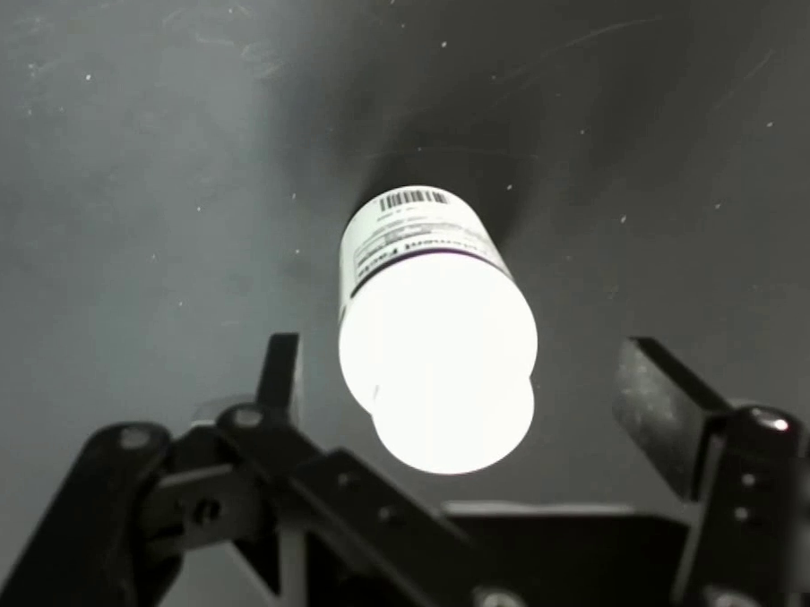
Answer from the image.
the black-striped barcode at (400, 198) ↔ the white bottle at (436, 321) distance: 6.9 cm
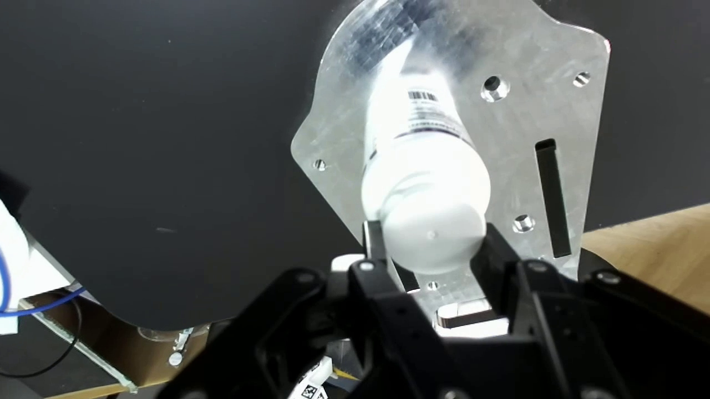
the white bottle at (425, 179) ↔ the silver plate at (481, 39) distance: 11.0 cm
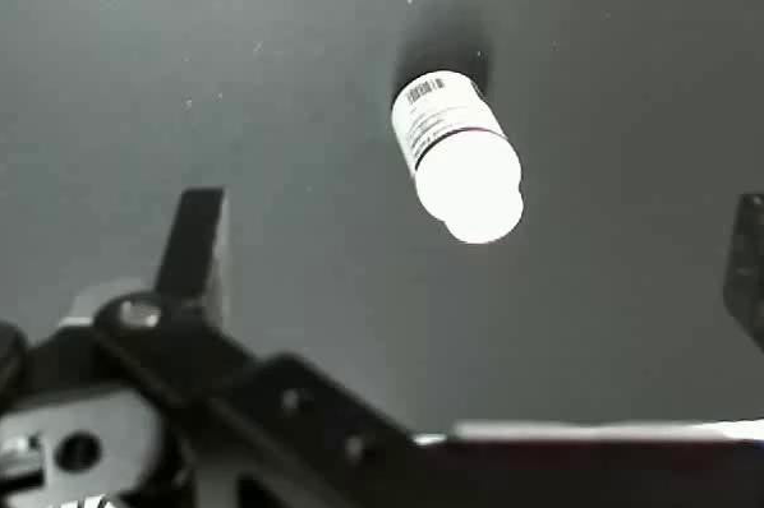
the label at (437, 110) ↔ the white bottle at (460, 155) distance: 3.8 cm
